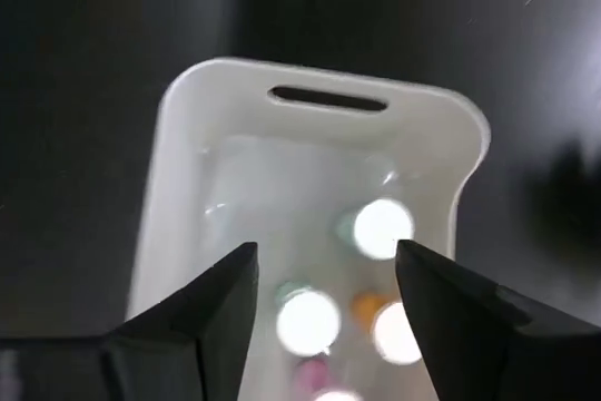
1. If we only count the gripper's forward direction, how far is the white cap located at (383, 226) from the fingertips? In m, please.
0.051m
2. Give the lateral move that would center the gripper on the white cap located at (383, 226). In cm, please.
right 2.6cm
